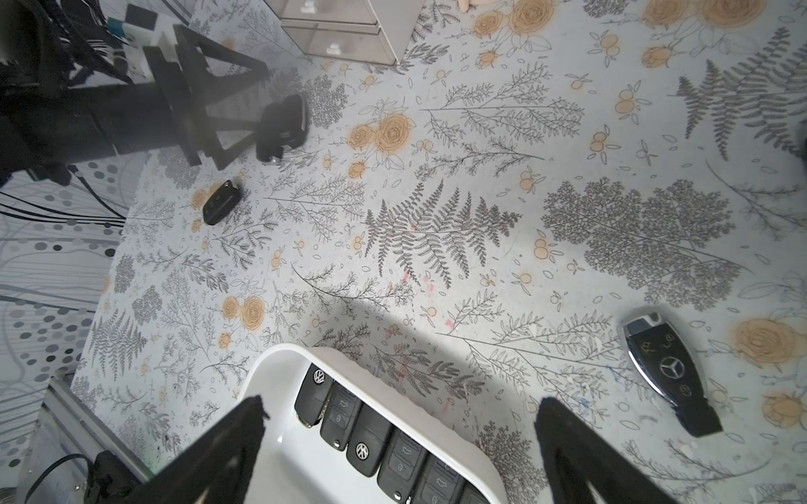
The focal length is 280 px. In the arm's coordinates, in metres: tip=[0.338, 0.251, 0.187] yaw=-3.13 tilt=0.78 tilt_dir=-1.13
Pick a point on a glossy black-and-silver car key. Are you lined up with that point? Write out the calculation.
Glossy black-and-silver car key: at (374, 427)
Where the gripper would land, going straight down: (472, 358)
Error right in the picture ≈ -0.088 m
Error up in the picture ≈ -0.059 m
Picture right, in the arm's axes = (cos(yaw), sin(yaw)) = (cos(-3.13), sin(-3.13)) = (-1.000, -0.012)
Picture up, in the arm's axes = (-sin(yaw), cos(yaw)) = (0.012, -1.000)
Move = error right × picture right + error up × picture up = -0.088 × (-1.000, -0.012) + (-0.059) × (0.012, -1.000) = (0.087, 0.060) m
Target = tip + move = (0.338, 0.251) + (0.087, 0.060) = (0.425, 0.311) m
Length of the move = √(0.087² + 0.060²) = 0.106 m
Lined up (within 0.02 m)? 0.106 ≥ 0.02, so no
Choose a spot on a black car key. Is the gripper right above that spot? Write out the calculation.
Black car key: at (404, 457)
Where the gripper would land, going straight down: (472, 358)
Error right in the picture ≈ -0.058 m
Error up in the picture ≈ -0.076 m
Picture right, in the arm's axes = (cos(yaw), sin(yaw)) = (cos(-3.13), sin(-3.13)) = (-1.000, -0.012)
Picture up, in the arm's axes = (-sin(yaw), cos(yaw)) = (0.012, -1.000)
Move = error right × picture right + error up × picture up = -0.058 × (-1.000, -0.012) + (-0.076) × (0.012, -1.000) = (0.057, 0.077) m
Target = tip + move = (0.338, 0.251) + (0.057, 0.077) = (0.395, 0.328) m
Length of the move = √(0.057² + 0.077²) = 0.096 m
Lined up (within 0.02 m)? 0.096 ≥ 0.02, so no
